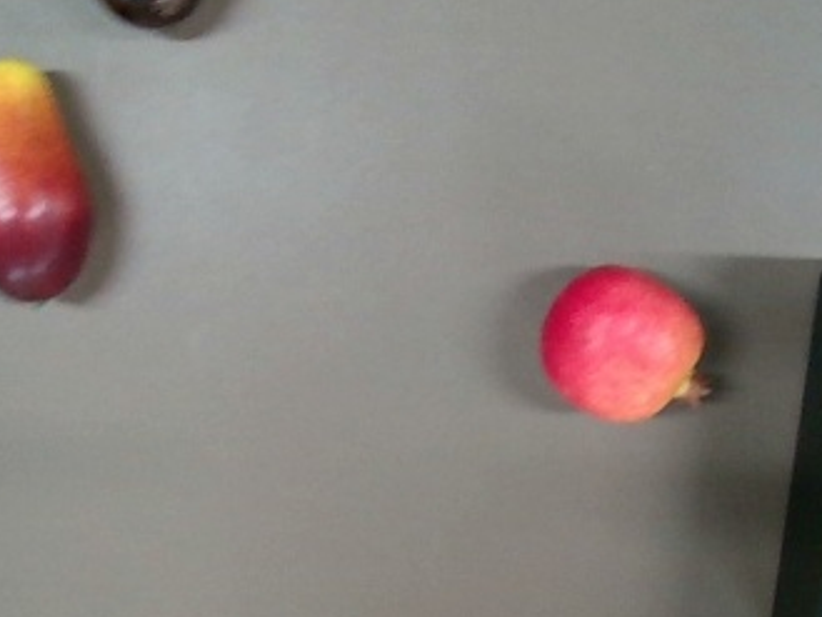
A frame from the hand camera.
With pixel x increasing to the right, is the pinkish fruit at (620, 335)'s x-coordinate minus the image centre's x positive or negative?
Positive.
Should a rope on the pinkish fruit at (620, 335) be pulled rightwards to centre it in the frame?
No.
